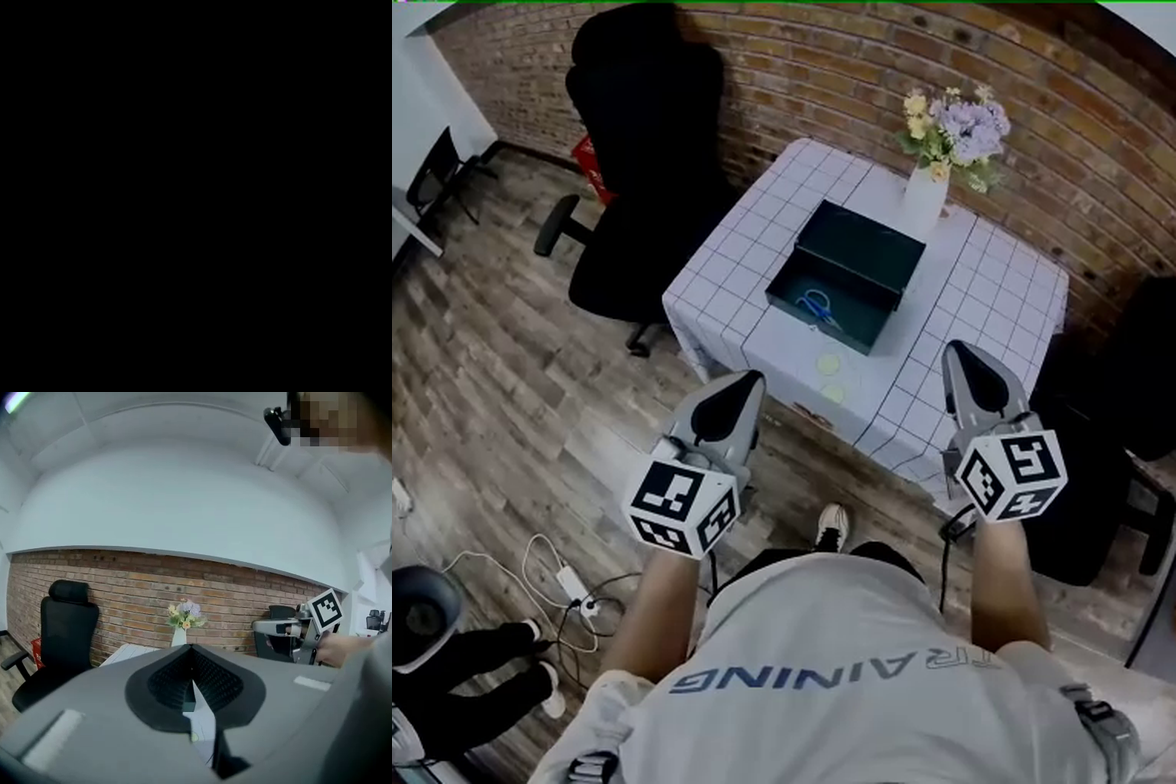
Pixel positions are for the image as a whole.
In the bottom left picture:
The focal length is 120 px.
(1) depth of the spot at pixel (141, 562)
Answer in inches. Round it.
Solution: 31 in.
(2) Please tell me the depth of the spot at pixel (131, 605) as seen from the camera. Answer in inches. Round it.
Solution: 29 in.
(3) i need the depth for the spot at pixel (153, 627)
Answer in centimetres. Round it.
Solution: 75 cm.
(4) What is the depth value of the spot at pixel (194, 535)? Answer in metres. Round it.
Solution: 0.70 m.
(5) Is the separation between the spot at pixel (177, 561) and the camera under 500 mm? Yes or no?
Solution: No.
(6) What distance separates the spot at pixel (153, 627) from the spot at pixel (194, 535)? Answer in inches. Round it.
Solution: 27 in.
